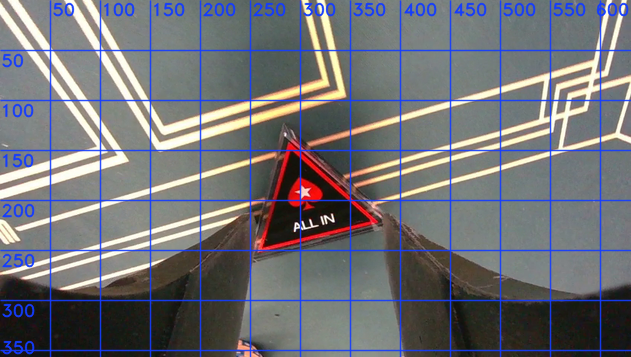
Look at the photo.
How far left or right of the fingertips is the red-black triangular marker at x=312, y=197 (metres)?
Left 0.002m.
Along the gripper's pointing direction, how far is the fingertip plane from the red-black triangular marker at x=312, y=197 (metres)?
0.012m.
